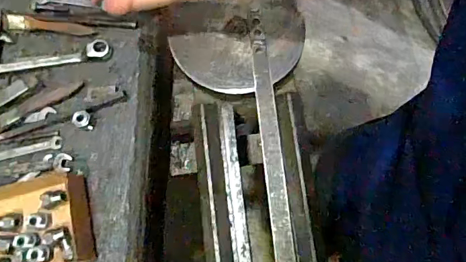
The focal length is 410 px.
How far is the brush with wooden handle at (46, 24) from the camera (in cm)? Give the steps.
Opposite edges: (1, 21), (92, 29)
Actual size ~ 13.3 cm
Apparent size = sqrt((92 - 1)**2 + (29 - 21)**2) = 91 px
Distance from the camera = focal length * actual size / apparent size = 410 * 13.3 / 91 = 59.9 cm
